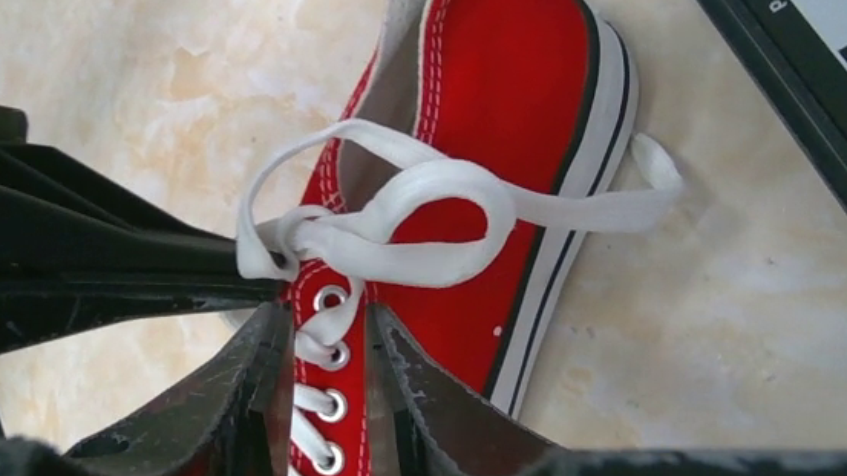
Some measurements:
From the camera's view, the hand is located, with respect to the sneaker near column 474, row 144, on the left.
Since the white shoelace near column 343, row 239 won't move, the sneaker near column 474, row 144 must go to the left in the image to meet it.
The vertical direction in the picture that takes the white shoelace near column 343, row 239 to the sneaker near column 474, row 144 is up.
